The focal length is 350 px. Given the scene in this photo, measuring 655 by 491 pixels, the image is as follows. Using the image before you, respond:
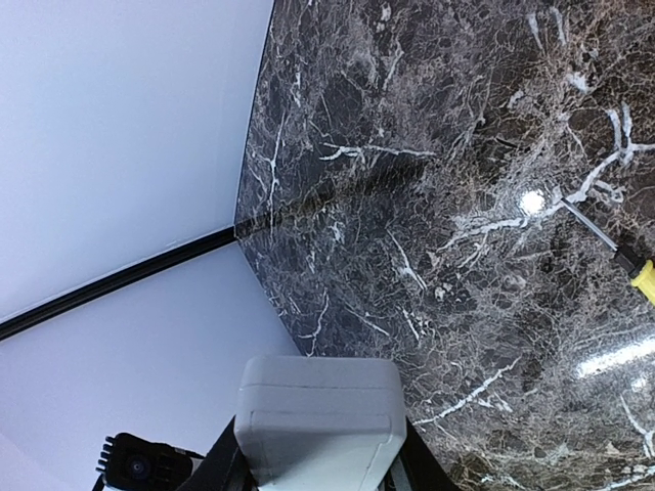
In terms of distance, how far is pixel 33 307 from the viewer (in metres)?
0.636

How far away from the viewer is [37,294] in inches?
24.07

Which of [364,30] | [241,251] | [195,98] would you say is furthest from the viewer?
[241,251]

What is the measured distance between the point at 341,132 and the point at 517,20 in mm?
218

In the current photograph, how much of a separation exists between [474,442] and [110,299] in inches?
31.23

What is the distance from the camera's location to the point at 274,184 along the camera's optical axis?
54.0 centimetres

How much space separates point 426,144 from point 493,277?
121mm

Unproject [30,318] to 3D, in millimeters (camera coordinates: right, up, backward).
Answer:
(-683, -171, -627)

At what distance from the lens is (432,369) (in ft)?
1.209

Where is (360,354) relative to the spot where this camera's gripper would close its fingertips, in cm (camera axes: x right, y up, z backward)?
(6.4, -11.0, -41.3)

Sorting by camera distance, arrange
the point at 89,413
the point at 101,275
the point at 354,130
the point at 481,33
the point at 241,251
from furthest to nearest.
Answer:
the point at 241,251
the point at 101,275
the point at 89,413
the point at 354,130
the point at 481,33

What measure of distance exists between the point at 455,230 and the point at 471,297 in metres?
0.062

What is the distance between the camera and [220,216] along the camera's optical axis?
805 millimetres

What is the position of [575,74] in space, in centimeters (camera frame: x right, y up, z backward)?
(14.9, 10.0, -14.8)

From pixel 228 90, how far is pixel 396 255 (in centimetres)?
35.4

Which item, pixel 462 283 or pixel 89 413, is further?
pixel 89 413

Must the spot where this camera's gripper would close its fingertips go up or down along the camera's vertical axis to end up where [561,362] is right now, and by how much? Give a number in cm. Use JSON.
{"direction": "down", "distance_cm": 4.0}

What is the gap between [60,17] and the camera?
0.248m

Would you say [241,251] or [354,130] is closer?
[354,130]

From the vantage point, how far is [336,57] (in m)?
0.314

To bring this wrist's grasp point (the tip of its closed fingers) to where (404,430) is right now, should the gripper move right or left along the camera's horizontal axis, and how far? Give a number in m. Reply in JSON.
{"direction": "right", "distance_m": 0.017}

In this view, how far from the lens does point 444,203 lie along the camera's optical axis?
0.907 ft

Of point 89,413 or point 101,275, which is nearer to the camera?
point 89,413

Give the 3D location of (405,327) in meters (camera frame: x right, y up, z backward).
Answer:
(0.100, -0.093, -0.385)

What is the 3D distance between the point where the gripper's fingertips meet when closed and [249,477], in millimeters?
27

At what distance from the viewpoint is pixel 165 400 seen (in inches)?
26.12

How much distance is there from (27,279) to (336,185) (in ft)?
2.161
